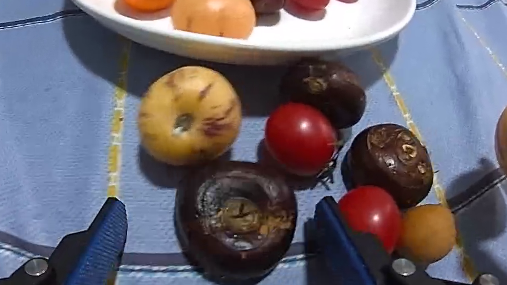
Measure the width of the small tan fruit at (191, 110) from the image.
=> 1.5 in.
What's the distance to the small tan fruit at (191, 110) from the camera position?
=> 4.6 in.
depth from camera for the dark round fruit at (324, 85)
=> 5.0 in.
